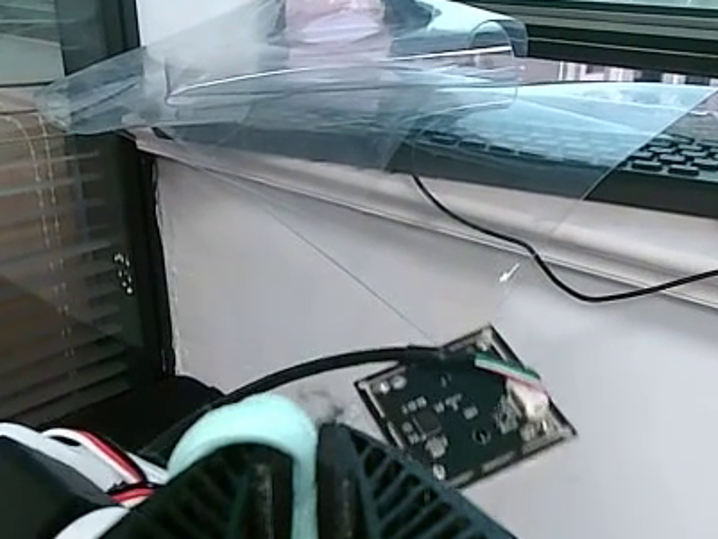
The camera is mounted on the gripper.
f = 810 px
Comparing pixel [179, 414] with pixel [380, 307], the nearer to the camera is pixel [380, 307].
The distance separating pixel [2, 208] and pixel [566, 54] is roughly 54 cm.
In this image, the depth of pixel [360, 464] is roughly 12 cm.
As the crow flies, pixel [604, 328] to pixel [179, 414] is 44 cm.
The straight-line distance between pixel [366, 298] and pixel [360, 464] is 48 cm.
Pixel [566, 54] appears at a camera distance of 81 cm.
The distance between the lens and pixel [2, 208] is 67 cm.
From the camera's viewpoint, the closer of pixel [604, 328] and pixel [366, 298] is pixel [604, 328].
